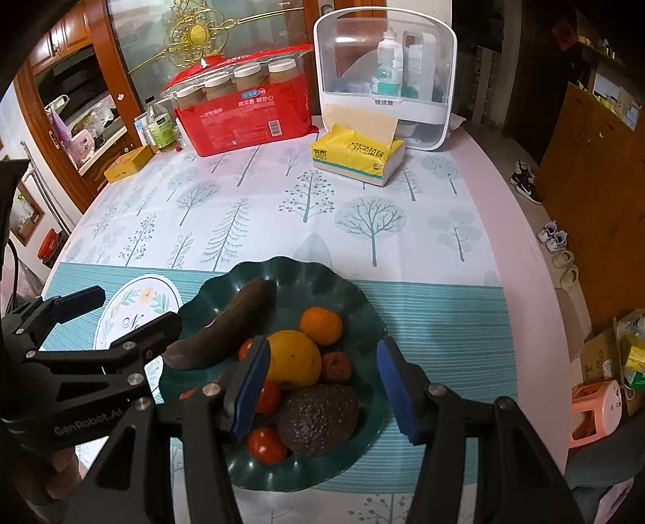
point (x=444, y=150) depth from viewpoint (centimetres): 42.4
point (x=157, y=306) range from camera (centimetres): 28.7
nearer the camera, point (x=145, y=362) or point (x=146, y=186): point (x=145, y=362)
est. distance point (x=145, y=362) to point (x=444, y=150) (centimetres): 56.8
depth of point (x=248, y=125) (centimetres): 43.4
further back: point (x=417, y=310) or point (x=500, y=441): point (x=417, y=310)
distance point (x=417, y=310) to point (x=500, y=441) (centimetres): 21.3
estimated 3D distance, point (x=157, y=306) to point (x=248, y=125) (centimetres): 40.1
